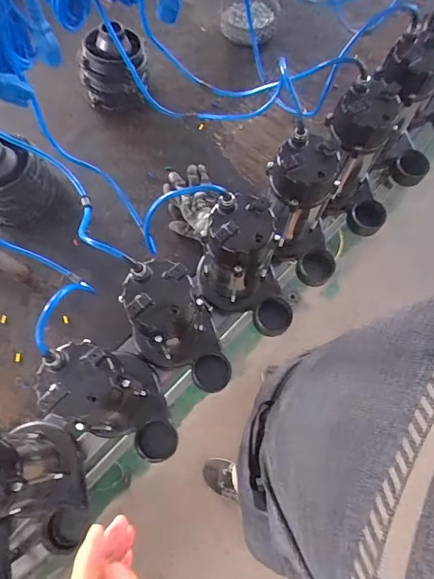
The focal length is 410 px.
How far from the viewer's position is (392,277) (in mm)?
1567

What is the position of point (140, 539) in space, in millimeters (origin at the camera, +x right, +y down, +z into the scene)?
(-228, 742, 1212)

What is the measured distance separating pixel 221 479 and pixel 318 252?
2.974ft

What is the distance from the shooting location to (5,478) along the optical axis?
46.7 centimetres

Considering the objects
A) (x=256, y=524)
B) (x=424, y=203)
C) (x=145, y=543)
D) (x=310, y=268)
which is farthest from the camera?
(x=424, y=203)

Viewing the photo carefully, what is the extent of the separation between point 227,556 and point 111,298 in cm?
93.1

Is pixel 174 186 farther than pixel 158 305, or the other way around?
pixel 174 186

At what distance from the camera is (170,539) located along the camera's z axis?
4.037ft

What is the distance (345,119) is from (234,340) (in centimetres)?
90.3

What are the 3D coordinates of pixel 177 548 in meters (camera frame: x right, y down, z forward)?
(-0.119, 0.777, 1.223)

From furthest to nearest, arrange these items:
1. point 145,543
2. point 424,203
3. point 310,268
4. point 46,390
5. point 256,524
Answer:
point 424,203 > point 145,543 > point 310,268 > point 256,524 > point 46,390

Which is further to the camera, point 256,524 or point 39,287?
point 39,287

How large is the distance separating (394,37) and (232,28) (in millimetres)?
358

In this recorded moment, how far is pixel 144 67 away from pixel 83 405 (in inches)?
28.47

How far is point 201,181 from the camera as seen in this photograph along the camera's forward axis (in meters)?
0.813

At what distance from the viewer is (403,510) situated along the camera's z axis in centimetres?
24.3

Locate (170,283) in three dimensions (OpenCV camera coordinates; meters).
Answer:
(-0.059, -0.007, 0.520)

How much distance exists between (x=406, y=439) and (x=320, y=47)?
3.087 feet

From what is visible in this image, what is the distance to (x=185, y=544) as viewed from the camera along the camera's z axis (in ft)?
4.046

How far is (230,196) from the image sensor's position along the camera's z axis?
54.0 centimetres

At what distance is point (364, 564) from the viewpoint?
25.0cm

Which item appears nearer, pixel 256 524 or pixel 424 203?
pixel 256 524

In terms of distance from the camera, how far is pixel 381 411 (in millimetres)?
310
